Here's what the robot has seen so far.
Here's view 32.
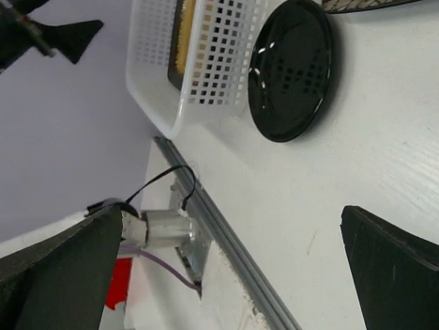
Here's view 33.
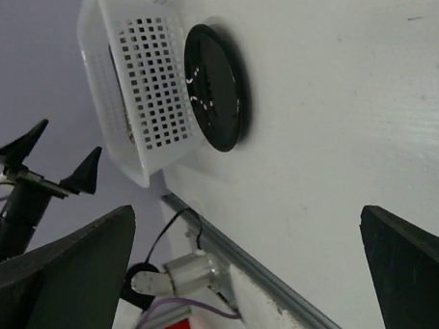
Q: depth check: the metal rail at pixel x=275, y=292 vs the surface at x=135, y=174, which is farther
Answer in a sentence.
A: I think the surface at x=135, y=174.
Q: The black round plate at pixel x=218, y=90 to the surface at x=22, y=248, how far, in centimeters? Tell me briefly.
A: About 38.6 cm, straight-line.
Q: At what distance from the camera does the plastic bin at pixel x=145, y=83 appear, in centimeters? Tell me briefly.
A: Approximately 48.5 cm.
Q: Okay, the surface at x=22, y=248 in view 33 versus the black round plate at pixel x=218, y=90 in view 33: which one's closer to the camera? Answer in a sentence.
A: I'd say the black round plate at pixel x=218, y=90 in view 33.
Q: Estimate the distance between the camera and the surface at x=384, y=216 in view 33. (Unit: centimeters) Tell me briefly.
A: 12.1 cm.
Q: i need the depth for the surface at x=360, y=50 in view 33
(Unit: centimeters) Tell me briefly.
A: 24.0 cm or so.
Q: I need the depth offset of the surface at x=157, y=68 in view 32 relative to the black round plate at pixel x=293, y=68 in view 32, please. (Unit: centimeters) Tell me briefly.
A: Estimated 32.6 cm.
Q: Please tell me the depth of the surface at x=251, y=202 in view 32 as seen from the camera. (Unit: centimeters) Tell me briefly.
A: 47.6 cm, roughly.
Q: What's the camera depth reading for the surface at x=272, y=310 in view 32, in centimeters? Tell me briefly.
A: Close to 42.3 cm.
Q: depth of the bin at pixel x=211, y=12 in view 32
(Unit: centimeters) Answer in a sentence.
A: The depth is 39.8 cm.
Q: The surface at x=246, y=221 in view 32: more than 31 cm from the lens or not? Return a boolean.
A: true
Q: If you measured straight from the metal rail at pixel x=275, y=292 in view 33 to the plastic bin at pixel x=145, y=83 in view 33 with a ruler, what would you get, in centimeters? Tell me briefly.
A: Around 31.3 cm, point to point.
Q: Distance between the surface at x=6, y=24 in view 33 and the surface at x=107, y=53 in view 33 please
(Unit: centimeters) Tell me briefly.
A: Estimated: 20.5 cm.
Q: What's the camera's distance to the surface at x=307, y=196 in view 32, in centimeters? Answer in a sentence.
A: It's about 37.3 cm away.
